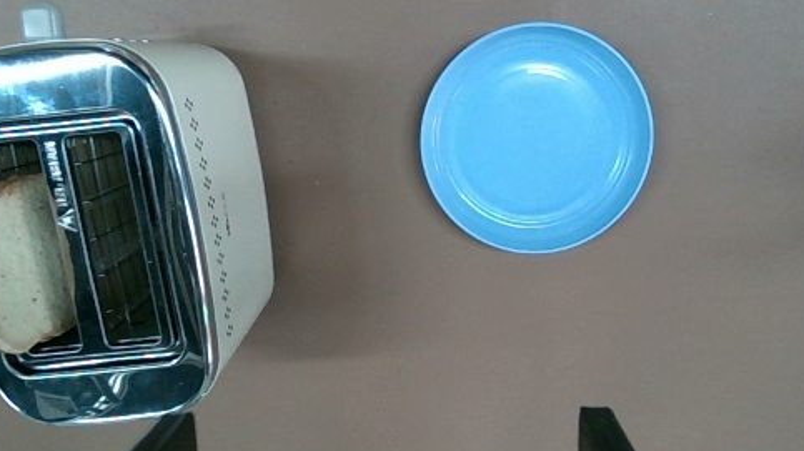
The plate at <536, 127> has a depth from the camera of 56.0 cm.
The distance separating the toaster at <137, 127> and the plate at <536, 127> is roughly 31.9 cm.
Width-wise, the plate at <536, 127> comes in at 19.9 cm.
